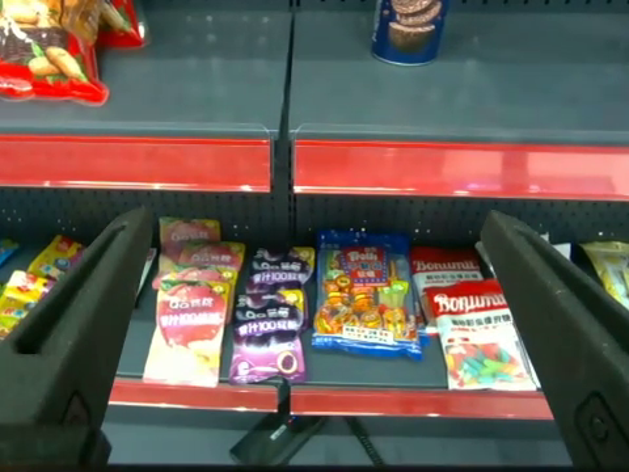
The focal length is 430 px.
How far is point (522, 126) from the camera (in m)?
0.32
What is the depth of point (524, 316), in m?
0.11
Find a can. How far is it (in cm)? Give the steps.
Location: (402, 24)
Edge pixels: (374, 32), (442, 32)
Size in the image = 442 - 374 = 68 px
Physical size ≈ 6.2 cm
Distance = focal length · physical size / size in the image = 430 · 6.2 / 68 = 39.2 cm
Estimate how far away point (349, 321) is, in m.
0.63
